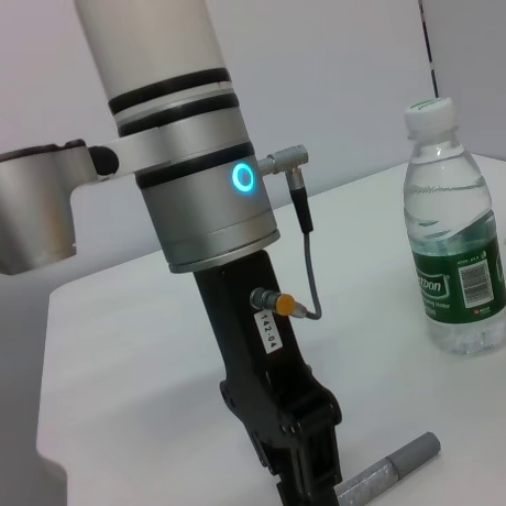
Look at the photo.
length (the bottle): 18.0 cm
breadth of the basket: can't see any basket
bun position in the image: bun not visible
